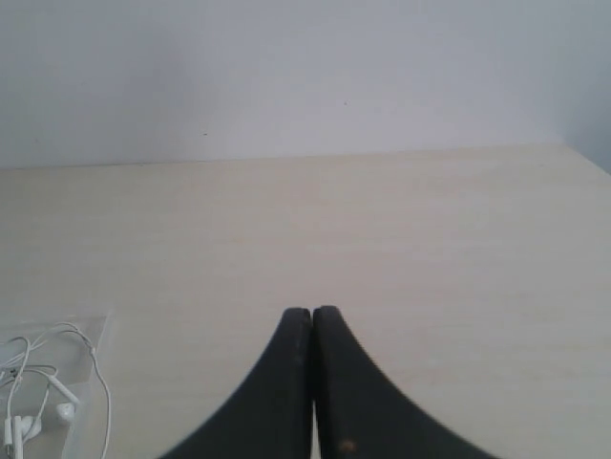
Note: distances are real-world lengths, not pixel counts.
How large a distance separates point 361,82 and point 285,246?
28.0 centimetres

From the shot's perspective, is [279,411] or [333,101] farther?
[333,101]

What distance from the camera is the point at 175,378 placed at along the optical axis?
0.355 meters

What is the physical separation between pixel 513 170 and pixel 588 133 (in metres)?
0.153

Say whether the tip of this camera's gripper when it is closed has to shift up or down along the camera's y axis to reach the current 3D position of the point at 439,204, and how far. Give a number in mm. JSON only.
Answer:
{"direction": "up", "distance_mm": 42}

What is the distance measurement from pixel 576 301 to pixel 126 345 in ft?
1.270

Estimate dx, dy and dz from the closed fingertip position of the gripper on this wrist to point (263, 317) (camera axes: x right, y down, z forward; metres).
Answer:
(-0.037, 0.059, 0.290)

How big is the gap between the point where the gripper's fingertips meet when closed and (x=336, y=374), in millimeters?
36

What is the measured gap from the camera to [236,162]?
2.345 ft

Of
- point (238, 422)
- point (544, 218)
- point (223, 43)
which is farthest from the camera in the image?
point (223, 43)

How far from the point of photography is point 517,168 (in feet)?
2.169

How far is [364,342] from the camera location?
380 millimetres

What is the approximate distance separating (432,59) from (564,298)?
36.1 centimetres

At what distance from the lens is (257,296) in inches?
17.12

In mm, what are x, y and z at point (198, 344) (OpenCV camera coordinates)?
(-86, 109, 385)

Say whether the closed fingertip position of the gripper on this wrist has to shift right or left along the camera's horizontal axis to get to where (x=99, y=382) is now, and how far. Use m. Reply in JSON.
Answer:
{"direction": "left", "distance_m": 0.153}

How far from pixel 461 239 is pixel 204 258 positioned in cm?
27.5

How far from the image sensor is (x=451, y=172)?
0.656m

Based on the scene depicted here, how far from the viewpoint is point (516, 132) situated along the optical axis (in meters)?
0.702

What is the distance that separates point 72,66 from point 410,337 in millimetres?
559

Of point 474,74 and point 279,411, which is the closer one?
point 279,411

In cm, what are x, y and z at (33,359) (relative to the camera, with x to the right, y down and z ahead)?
(-21.3, 11.7, 37.5)

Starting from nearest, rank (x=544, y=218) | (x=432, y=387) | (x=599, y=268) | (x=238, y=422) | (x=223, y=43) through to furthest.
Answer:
1. (x=238, y=422)
2. (x=432, y=387)
3. (x=599, y=268)
4. (x=544, y=218)
5. (x=223, y=43)

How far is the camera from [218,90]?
659 mm

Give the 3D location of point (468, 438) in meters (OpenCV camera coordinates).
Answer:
(0.106, 0.147, 0.307)

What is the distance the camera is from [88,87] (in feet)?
2.152

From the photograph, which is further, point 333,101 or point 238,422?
point 333,101
